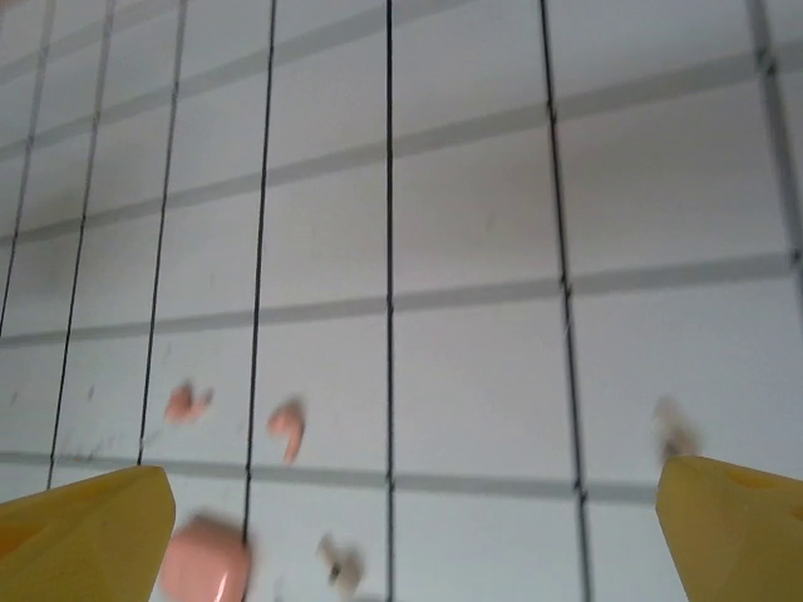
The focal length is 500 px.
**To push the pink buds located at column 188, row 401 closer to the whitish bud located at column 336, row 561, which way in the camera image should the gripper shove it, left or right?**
right

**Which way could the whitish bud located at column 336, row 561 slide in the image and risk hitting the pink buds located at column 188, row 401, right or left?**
left

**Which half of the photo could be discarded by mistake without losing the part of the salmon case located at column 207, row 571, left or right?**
right

